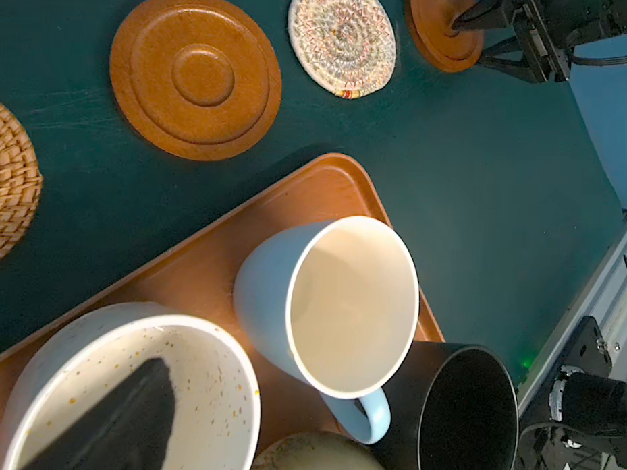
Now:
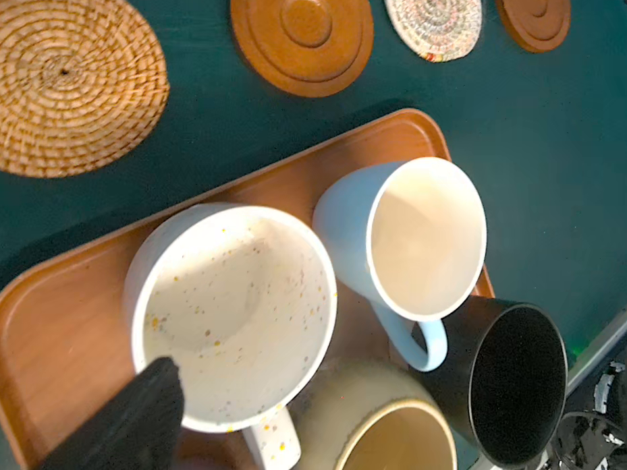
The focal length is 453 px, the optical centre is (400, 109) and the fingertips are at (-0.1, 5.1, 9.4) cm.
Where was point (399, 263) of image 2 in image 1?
[330, 333]
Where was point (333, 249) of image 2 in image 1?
[254, 332]
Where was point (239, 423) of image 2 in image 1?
out of view
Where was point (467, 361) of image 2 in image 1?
[413, 423]
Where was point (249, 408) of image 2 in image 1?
out of view
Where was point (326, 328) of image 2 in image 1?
[251, 431]
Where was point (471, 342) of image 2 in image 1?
[416, 398]
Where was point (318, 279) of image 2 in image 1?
[237, 377]
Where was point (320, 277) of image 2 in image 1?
[239, 375]
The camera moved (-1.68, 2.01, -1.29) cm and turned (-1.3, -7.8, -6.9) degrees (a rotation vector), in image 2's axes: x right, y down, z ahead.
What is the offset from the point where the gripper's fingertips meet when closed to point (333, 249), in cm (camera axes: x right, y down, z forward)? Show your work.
In image 1: (254, 332)
Lens distortion: small, but non-square pixels can throw off triangulation
Estimated depth ≈ 27.0 cm
Right of the camera ≈ -4.0 cm
Down from the camera ≈ 7.8 cm
From the fingertips = (right, down, depth) − fingertips = (-4.0, 7.8, 27.0) − (-0.1, 5.1, 9.4) = (-3.9, 2.7, 17.6) cm
Between the fingers? no
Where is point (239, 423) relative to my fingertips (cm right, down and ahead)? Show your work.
In image 1: out of view, so can't triangulate
Estimated depth ≈ 20.7 cm
Right of the camera ≈ -7.4 cm
Down from the camera ≈ 13.3 cm
From the fingertips = (right, down, depth) − fingertips = (-7.4, 13.3, 20.7) − (-0.1, 5.1, 9.4) = (-7.3, 8.2, 11.3) cm
Between the fingers? no
